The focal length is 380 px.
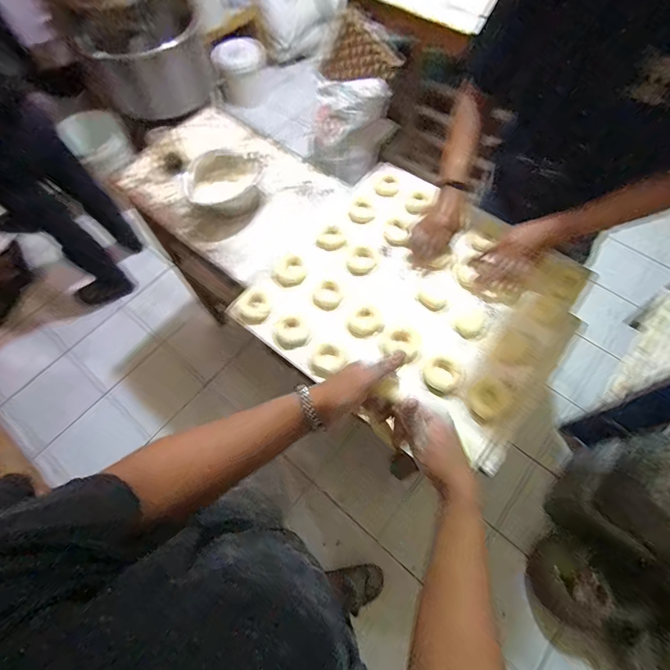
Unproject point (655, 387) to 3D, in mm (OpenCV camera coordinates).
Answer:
(922, 151, 1085)

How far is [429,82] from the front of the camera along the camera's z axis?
1703mm

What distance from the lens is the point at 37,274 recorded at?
6.606 ft

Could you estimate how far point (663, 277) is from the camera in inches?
66.52

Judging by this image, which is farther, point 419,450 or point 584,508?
point 584,508

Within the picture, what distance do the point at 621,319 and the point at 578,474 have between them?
89.5cm

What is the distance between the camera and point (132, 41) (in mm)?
1765

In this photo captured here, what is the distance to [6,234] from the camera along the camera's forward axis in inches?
83.51

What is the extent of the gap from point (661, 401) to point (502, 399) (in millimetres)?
697

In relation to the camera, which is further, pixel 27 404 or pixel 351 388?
pixel 27 404

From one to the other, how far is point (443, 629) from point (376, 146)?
1.99 m

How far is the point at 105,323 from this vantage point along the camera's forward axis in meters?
1.92

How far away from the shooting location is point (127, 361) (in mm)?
1778

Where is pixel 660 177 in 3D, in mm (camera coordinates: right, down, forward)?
(560, -271, 649)

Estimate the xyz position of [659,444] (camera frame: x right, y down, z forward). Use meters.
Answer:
(0.889, 0.300, 1.035)

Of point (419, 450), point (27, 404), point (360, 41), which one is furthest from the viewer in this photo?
point (27, 404)

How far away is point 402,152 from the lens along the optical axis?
195.9 cm

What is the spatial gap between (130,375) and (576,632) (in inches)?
77.33

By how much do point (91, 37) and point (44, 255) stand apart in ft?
3.51

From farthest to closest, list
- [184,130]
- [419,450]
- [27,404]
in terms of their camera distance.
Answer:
[27,404] → [184,130] → [419,450]

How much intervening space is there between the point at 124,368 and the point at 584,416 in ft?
6.43

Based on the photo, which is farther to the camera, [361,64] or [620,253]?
[620,253]

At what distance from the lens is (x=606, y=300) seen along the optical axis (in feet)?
6.19
